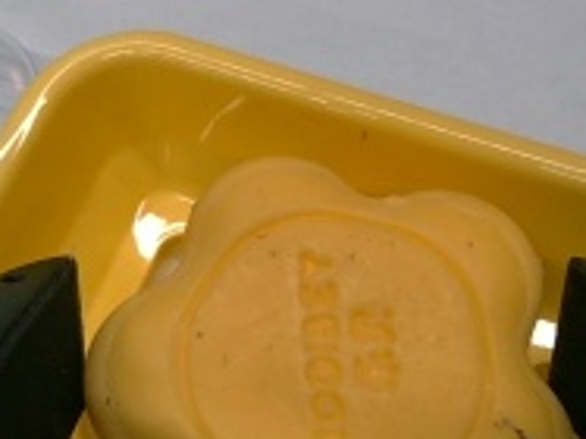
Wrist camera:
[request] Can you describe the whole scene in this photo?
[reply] A flower-shaped, soap-like object with raised lettering sits in a glossy yellow dish. The dish rests on a pale grey surface, and dark gripper fingers show at the left and right edges.
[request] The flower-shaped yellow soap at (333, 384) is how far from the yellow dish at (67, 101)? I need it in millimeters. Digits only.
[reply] 67
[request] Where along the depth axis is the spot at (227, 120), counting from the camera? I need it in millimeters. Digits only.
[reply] 120
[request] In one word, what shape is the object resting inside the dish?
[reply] Flower
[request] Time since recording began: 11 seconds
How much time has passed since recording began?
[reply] 11 seconds have passed since recording began.
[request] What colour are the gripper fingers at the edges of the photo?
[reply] Black
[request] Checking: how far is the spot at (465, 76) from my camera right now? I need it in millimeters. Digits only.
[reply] 157
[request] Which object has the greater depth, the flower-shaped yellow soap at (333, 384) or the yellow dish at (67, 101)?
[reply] yellow dish
